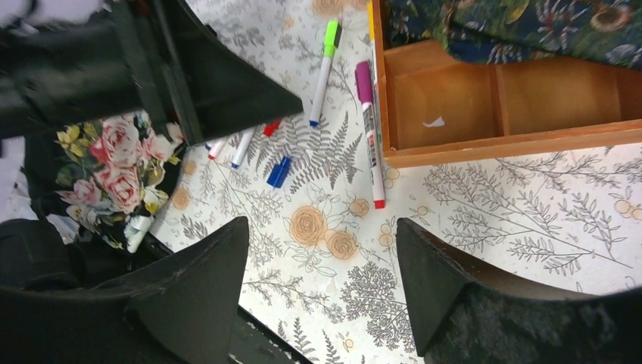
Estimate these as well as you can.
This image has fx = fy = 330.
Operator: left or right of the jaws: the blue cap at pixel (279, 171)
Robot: Left.
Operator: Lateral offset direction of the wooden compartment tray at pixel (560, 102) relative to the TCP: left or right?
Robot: Right.
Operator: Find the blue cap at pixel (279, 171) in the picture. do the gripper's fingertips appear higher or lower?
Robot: Lower.
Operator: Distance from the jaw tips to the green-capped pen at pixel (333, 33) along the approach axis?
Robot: 0.244 m.
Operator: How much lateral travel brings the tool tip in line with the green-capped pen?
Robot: 0.009 m right.
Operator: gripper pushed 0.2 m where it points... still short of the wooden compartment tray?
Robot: No.
